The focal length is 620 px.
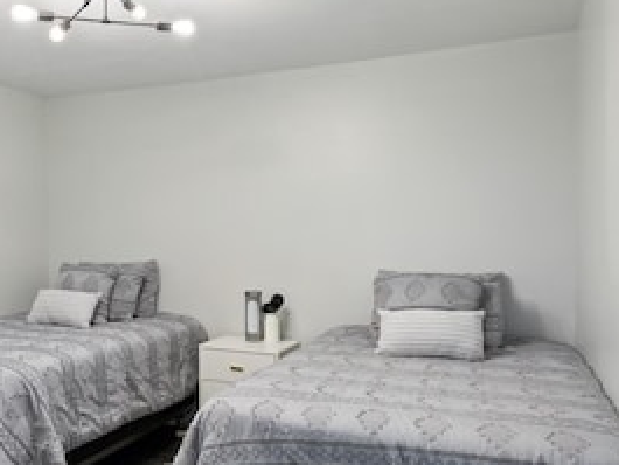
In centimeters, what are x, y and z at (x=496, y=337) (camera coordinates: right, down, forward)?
(90, 55, 352)

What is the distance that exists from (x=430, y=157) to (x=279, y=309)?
1.32 meters

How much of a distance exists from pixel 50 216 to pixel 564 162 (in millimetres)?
3533

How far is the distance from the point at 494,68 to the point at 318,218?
131cm

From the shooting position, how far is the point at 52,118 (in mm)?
4680

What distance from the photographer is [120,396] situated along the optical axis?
10.4 feet

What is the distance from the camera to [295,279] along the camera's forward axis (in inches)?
165

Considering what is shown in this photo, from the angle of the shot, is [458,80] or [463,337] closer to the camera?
[463,337]

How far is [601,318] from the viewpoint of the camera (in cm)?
282

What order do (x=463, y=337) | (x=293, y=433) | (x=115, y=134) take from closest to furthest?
(x=293, y=433) < (x=463, y=337) < (x=115, y=134)

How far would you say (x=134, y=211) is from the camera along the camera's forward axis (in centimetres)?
451

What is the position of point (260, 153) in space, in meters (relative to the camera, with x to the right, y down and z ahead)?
(-0.37, -0.54, 4.27)

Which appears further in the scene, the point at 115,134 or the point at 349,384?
the point at 115,134

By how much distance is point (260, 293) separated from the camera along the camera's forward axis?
412 cm

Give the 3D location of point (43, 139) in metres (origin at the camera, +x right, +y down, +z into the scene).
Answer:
(-2.15, -0.76, 4.67)

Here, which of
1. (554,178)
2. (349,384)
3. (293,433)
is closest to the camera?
(293,433)

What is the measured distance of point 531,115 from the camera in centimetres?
387

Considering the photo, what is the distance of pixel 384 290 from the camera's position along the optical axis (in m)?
3.71

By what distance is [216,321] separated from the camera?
170 inches

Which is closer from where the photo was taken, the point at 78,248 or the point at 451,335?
the point at 451,335

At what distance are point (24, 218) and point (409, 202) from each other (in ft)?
9.14

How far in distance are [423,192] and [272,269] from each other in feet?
3.49

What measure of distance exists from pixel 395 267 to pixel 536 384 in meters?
1.43
